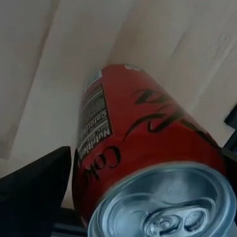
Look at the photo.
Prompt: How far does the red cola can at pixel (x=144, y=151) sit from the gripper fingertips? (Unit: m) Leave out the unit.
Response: 0.039

